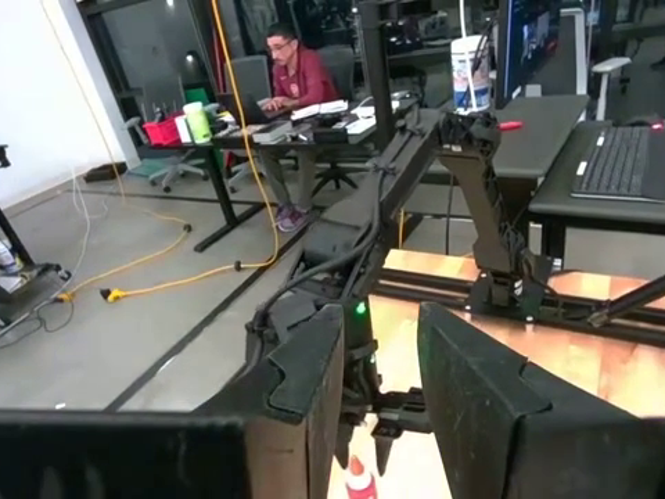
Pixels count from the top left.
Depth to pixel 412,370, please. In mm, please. The range from the camera to pixel 412,370 is 734 millimetres.
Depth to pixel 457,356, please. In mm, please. The range from the camera to pixel 457,356 is 78 millimetres.
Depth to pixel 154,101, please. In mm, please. The range from the camera to pixel 154,101 is 2951 millimetres.
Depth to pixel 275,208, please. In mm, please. The range from the camera to pixel 275,208 is 3381 millimetres.
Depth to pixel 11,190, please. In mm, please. The range from the camera to pixel 11,190 is 4536 millimetres.
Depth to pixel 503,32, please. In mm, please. The range from the camera to pixel 503,32 is 991 millimetres.
